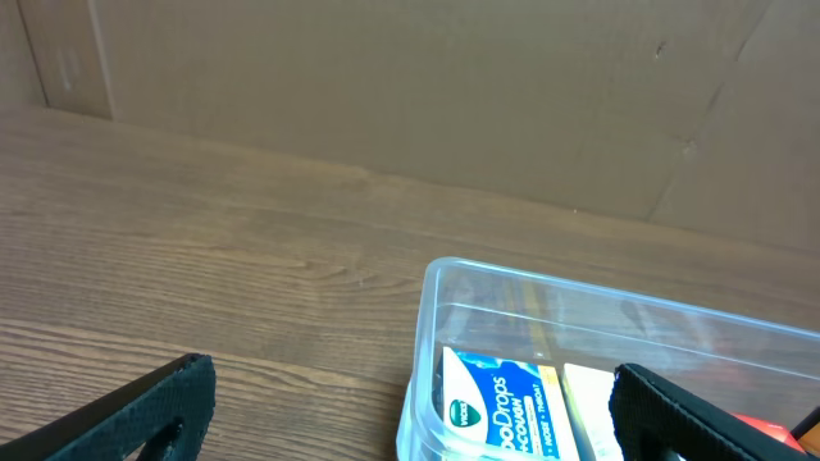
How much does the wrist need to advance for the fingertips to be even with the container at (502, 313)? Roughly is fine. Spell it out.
sixteen centimetres
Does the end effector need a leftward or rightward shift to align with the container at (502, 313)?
right
